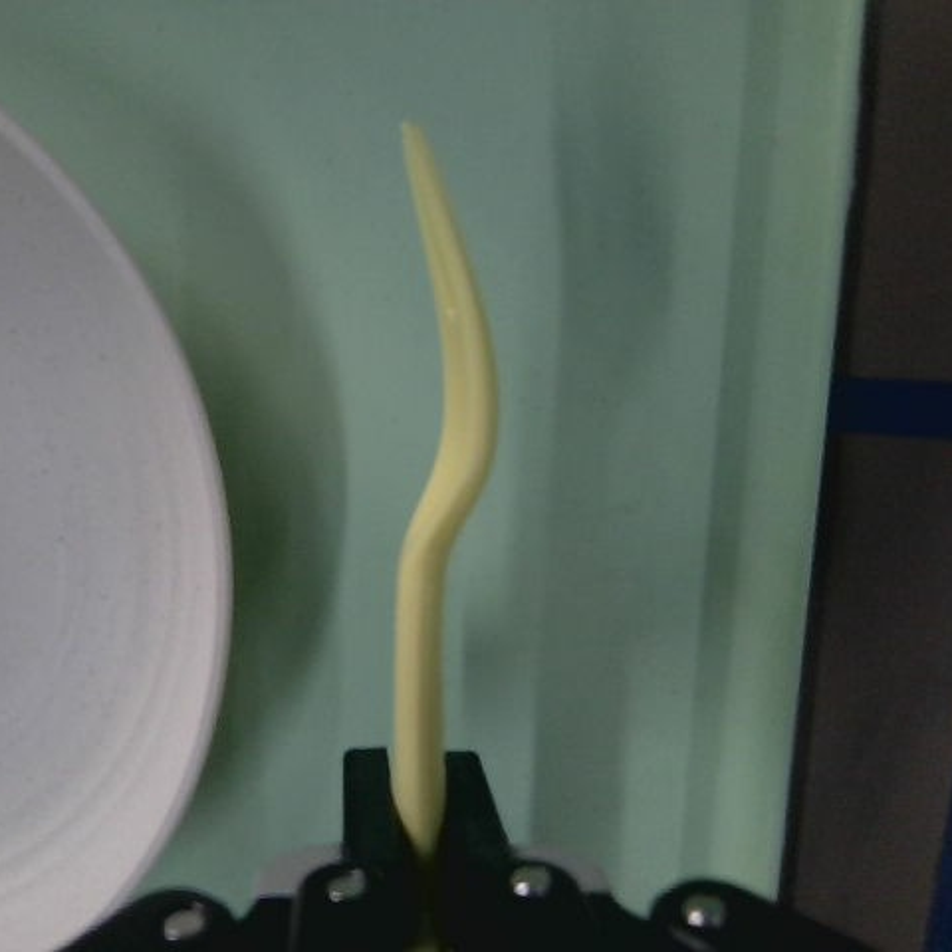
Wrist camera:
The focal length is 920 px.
**hmm, the plate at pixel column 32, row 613... left of my hand or right? Return JSON.**
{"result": "left"}

**From the tips of the fingers, how far forward along the approach axis is the plate, in mm? Return JSON.**
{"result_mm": 31}

